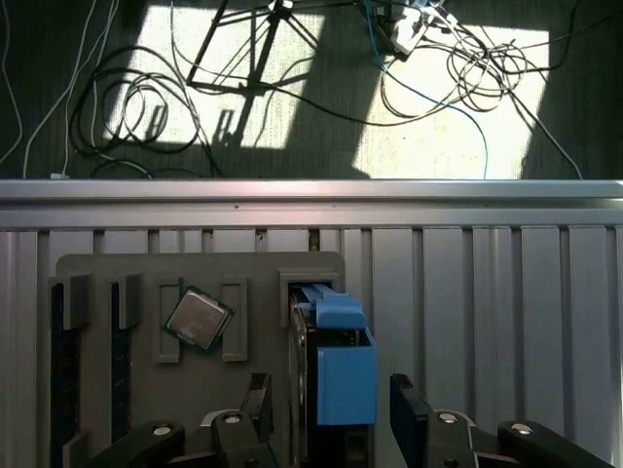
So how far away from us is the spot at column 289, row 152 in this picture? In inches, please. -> 44.5
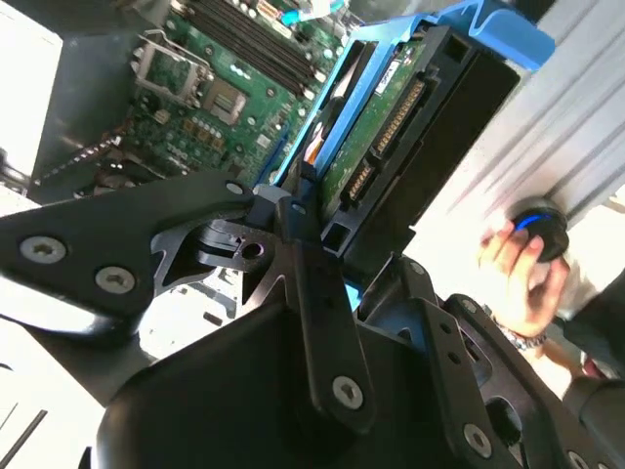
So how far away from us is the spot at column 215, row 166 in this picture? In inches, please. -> 18.2
